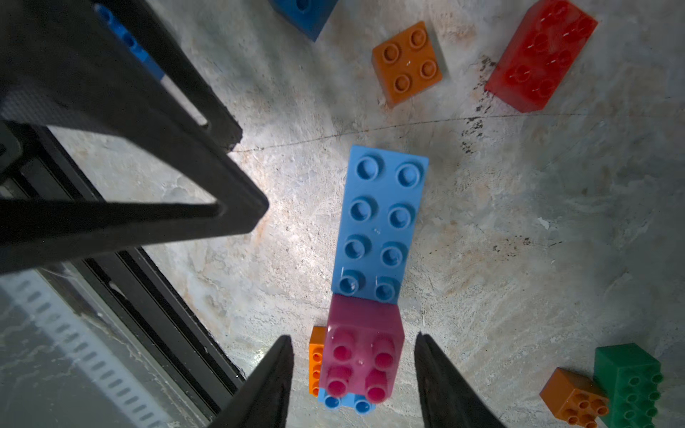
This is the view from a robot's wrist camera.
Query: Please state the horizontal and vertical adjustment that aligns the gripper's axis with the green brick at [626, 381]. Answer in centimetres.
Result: 21.9 centimetres right, 10.9 centimetres down
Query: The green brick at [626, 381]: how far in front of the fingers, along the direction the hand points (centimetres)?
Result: about 5.3 centimetres
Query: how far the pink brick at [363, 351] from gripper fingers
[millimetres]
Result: about 8 millimetres
